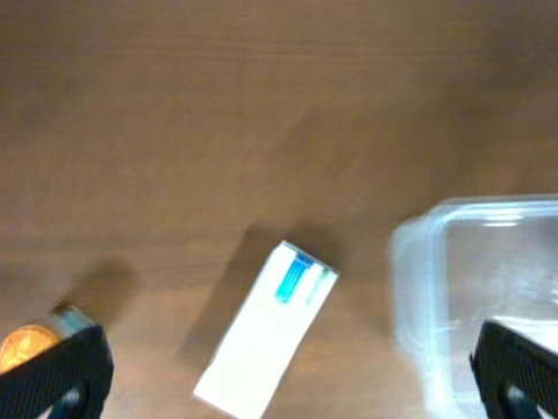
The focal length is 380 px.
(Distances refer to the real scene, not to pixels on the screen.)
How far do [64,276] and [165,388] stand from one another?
0.12m

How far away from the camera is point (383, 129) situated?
0.32 metres

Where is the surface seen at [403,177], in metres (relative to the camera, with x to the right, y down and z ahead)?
(0.106, -0.027, 0.315)

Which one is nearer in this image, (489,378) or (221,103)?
(489,378)

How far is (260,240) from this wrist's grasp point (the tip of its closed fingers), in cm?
21.4

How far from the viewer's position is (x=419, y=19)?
12.81 inches

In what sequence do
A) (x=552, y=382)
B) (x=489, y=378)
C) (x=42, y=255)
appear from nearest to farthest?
(x=552, y=382)
(x=489, y=378)
(x=42, y=255)

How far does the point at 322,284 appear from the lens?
27.9cm

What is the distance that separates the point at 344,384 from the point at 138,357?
165mm

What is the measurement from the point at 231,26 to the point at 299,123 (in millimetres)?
101

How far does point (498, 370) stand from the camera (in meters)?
0.08

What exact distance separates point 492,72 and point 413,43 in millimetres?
75

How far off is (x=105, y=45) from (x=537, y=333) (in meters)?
0.44

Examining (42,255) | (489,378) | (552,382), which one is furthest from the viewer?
(42,255)

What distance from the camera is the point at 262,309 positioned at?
27.5 centimetres

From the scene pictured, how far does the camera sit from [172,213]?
308 mm

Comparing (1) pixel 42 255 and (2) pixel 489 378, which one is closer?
(2) pixel 489 378

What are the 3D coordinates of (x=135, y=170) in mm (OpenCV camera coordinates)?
(-115, -32, 310)

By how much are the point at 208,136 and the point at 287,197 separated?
0.08 meters

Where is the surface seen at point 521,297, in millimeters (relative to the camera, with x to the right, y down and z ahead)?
(207, 75, 311)

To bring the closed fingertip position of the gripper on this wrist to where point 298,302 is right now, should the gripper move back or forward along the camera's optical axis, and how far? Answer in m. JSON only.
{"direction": "forward", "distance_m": 0.181}

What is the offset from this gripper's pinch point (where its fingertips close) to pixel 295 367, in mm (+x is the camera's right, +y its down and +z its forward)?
(10, 93, 208)

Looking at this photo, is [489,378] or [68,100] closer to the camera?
[489,378]

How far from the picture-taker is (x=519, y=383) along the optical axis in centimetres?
7.5

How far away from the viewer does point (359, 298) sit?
0.31 metres

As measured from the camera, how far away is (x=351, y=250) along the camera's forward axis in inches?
12.20

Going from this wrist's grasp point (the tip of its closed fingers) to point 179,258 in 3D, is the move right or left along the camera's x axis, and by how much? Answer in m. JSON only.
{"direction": "left", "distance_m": 0.083}
